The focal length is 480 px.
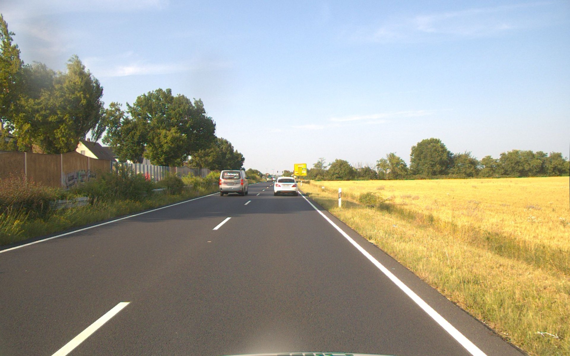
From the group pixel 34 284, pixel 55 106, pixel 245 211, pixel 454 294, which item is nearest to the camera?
pixel 454 294

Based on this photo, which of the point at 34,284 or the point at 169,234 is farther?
the point at 169,234

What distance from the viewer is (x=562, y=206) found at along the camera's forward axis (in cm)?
2635

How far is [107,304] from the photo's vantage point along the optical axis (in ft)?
18.9

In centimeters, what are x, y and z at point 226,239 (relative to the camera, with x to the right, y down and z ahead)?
(-155, 152, 1185)

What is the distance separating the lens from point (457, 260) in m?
8.77

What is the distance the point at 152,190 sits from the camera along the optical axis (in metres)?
25.3

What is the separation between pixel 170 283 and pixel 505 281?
5060 millimetres

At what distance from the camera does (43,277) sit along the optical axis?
730 centimetres

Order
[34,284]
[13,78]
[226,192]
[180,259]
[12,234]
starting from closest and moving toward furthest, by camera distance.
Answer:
[34,284] < [180,259] < [12,234] < [226,192] < [13,78]

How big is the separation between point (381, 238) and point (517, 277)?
13.7 ft

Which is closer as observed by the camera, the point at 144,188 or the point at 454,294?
the point at 454,294

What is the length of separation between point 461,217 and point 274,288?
55.0 ft

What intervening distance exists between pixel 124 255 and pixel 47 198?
632 centimetres

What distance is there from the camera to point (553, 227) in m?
17.3

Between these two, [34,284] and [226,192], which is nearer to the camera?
[34,284]

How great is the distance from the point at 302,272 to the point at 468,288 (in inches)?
101

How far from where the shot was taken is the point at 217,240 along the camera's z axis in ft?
37.8

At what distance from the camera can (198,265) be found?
831 cm

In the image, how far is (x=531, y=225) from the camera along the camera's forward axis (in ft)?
60.4

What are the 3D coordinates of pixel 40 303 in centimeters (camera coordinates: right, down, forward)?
(-298, 147, 574)

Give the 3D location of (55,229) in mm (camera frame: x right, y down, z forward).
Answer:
(-6255, 1373, 12807)

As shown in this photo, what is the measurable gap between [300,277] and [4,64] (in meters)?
36.8
